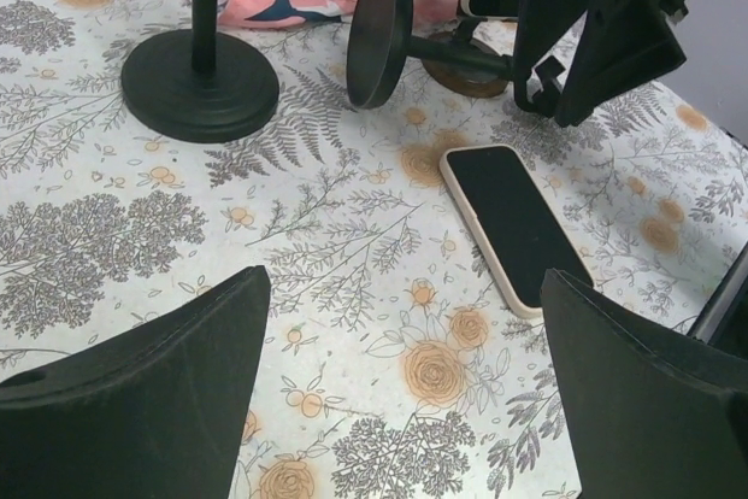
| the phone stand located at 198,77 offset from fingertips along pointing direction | 0.237 meters |
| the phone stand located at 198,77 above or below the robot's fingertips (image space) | above |
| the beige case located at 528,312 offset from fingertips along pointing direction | 0.097 meters |
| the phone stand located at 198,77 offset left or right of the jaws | 0.157 meters left |
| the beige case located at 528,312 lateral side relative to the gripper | right |
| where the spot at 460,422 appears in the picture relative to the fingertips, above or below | below |
